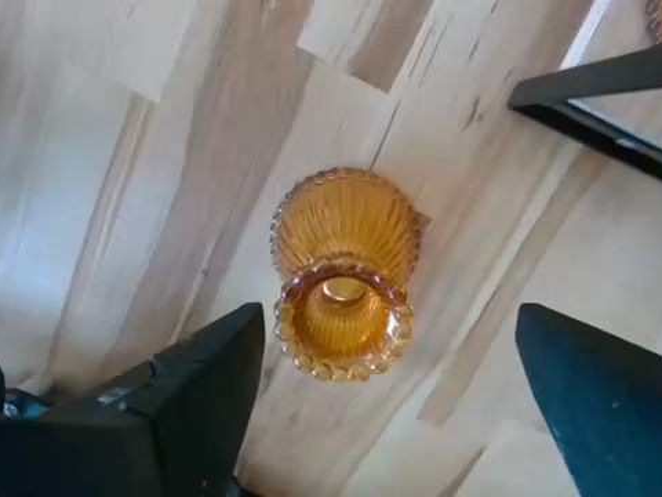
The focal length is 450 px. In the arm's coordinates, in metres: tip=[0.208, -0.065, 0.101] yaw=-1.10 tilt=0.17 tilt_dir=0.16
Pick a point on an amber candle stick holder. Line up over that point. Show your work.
Amber candle stick holder: pixel (355, 198)
Going straight down, the gripper lands at: (360, 251)
Error right in the picture: about -0.004 m
Error up in the picture: about 0.028 m
Picture right, in the arm's axes = (cos(yaw), sin(yaw)) = (cos(-1.10), sin(-1.10)) = (0.454, -0.891)
Picture up, in the arm's axes = (-sin(yaw), cos(yaw)) = (0.891, 0.454)
Move = error right * picture right + error up * picture up = -0.004 * (0.454, -0.891) + 0.028 * (0.891, 0.454) = (0.023, 0.016) m
Target = tip + move = (0.208, -0.065) + (0.023, 0.016) = (0.231, -0.049) m
Length of the move = sqrt(0.023^2 + 0.016^2) = 0.028 m
Lined up before moving (within 0.02 m)? 0.028 >= 0.02, so no
